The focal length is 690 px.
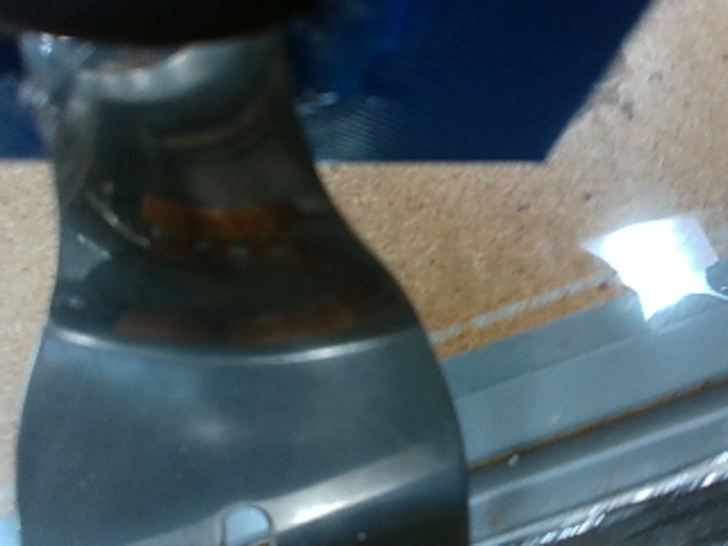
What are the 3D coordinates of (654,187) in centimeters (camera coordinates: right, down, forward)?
(8.8, -2.6, 22.1)

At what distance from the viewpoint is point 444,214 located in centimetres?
22.3

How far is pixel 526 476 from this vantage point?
0.14 meters

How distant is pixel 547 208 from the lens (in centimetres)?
22.2

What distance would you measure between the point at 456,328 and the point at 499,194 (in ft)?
0.15

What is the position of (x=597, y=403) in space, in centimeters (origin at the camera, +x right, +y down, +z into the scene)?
(4.8, 2.9, 15.0)

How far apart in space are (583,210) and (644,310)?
72 millimetres

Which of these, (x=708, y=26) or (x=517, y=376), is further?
(x=708, y=26)

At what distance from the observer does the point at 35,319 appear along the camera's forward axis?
0.23m

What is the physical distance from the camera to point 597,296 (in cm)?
22.1

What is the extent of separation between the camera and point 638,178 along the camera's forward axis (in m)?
0.22

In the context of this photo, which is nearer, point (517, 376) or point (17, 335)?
point (517, 376)

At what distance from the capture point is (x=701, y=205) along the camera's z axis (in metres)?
0.22

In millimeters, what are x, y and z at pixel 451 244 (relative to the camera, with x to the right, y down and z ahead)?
(25, -8, 223)

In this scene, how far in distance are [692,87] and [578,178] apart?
0.04 m

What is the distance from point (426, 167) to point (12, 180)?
0.13 m

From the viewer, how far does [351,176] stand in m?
0.22

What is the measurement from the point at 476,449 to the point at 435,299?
0.254 feet

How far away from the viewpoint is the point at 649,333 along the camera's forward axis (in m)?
0.15

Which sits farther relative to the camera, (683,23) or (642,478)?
(683,23)

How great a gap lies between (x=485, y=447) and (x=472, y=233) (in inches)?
3.45
